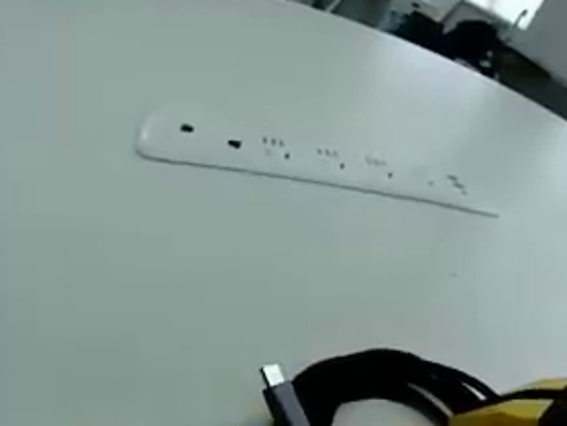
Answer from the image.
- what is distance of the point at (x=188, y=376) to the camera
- About 14.8 centimetres
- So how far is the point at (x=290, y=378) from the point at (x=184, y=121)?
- About 19.0 centimetres
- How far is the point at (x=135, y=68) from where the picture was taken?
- About 32.7 centimetres
